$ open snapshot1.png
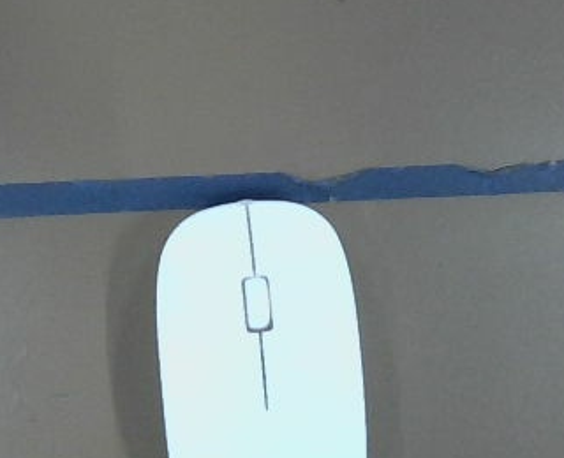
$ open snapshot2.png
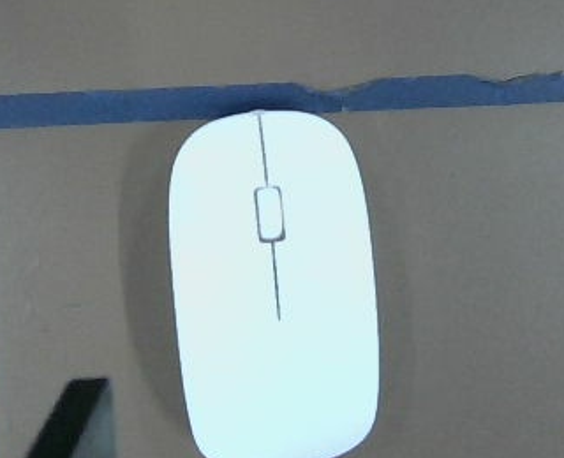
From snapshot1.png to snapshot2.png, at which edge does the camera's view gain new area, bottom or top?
Bottom

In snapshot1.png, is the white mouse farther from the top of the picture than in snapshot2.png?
Yes

